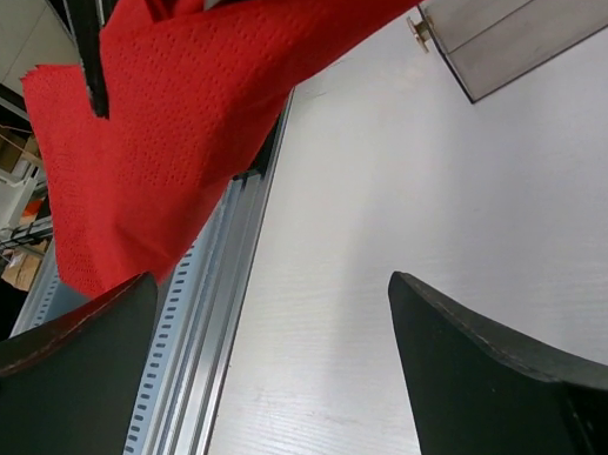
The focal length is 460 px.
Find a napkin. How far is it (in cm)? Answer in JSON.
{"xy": [158, 121], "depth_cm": 11.8}
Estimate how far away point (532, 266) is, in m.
0.297
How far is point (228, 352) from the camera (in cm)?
44.2
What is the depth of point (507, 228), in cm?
31.8
